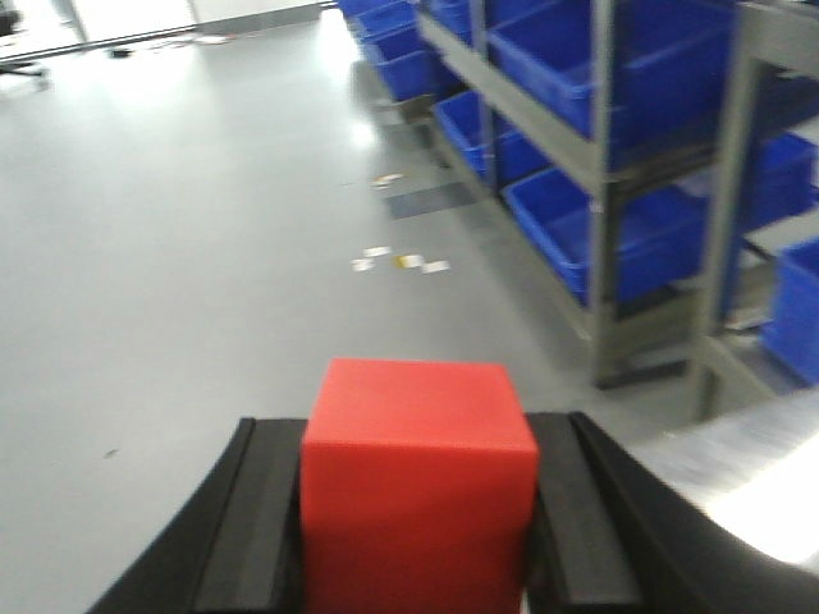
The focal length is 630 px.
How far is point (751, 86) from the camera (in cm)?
76.2
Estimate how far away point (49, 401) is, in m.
1.717
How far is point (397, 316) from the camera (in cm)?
168.0
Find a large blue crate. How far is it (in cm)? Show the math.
Position in the image: (791, 333)
Endpoints: (790, 248), (790, 367)
Apparent span = 367 − 248 = 119 px
Physical span ≈ 17.2 cm
Distance from the camera = focal length × physical span / apparent span = 630 × 17.2 / 119 = 91.1 cm
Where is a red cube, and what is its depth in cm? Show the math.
Position in the image: (419, 450)
Endpoints: (301, 486), (534, 486)
Apparent span = 534 − 301 = 233 px
Physical span ≈ 3.3 cm
Distance from the camera = focal length × physical span / apparent span = 630 × 3.3 / 233 = 8.9 cm
